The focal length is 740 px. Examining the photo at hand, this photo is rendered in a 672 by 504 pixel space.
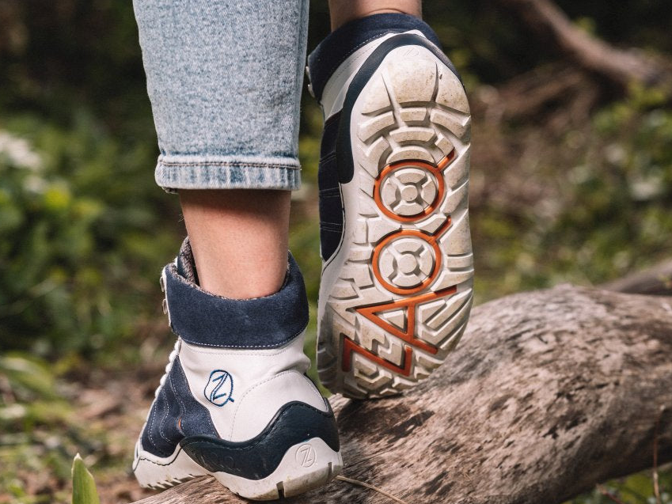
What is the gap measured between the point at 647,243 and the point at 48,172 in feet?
9.80

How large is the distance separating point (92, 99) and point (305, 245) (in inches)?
109

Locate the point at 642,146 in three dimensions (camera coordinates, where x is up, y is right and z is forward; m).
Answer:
(0.56, 1.64, 3.97)

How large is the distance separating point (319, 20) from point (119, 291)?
2836mm

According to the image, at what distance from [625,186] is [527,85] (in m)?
1.70

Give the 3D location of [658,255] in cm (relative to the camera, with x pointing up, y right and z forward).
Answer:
(-2, 147, 338)

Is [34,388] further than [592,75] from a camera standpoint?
No

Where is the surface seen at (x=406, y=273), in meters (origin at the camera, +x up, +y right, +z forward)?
(-0.03, 0.11, 1.16)

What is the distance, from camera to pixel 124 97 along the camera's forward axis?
207 inches

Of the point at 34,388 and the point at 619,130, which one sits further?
the point at 619,130

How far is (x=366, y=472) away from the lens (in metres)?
1.16

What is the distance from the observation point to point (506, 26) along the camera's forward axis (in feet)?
18.8

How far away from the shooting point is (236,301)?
3.19ft

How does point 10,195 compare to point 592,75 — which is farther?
point 592,75

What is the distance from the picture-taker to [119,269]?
11.7 feet

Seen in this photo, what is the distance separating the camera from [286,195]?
0.96 m

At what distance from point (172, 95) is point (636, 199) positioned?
11.2 ft

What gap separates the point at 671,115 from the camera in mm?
4263

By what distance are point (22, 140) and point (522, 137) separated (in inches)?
125

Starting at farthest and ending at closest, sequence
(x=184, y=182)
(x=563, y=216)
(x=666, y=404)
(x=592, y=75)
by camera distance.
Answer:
(x=592, y=75), (x=563, y=216), (x=666, y=404), (x=184, y=182)

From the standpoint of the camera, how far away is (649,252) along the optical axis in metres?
3.47

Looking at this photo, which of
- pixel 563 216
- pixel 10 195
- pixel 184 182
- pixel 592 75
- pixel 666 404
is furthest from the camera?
pixel 592 75

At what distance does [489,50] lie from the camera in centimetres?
561
